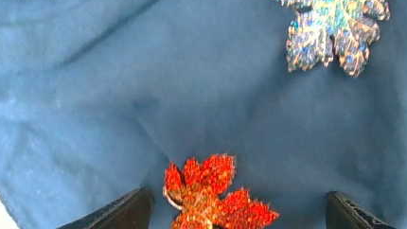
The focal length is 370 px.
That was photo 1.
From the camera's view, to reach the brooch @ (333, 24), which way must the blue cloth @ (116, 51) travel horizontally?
right

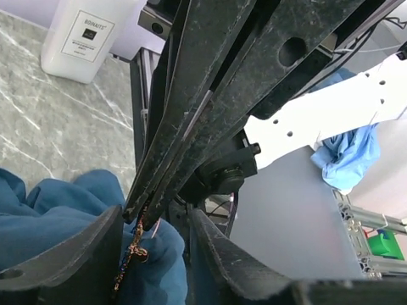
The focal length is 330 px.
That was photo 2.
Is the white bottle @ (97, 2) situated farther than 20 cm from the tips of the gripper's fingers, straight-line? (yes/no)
yes

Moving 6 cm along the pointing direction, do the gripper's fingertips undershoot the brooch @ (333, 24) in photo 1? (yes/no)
no

